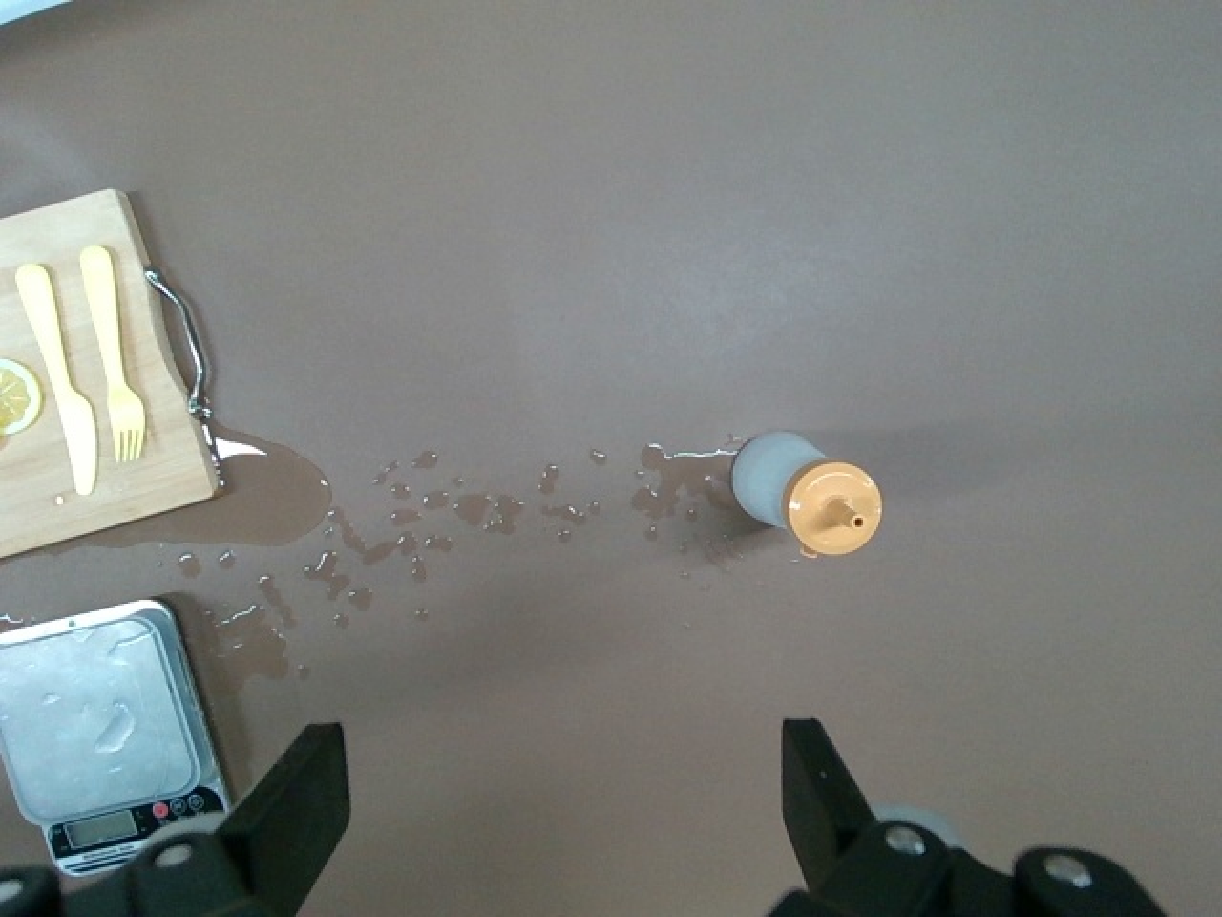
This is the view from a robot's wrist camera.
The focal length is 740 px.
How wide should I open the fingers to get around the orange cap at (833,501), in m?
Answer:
around 0.054 metres
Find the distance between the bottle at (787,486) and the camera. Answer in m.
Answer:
around 0.428 metres
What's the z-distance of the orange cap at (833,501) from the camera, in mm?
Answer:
around 413 millimetres
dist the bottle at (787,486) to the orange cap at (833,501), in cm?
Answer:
around 2.8 centimetres
